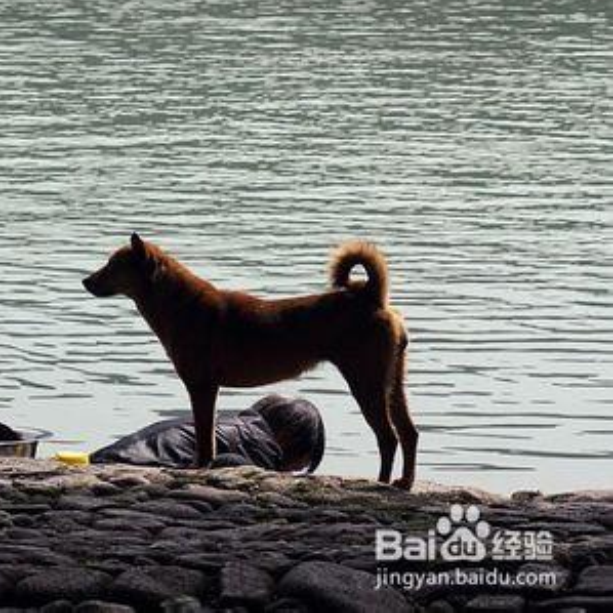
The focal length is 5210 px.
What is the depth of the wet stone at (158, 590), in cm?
1483.6
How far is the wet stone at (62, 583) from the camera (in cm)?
1468.7
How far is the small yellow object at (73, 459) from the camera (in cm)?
2428.1
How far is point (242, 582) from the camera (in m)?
14.82
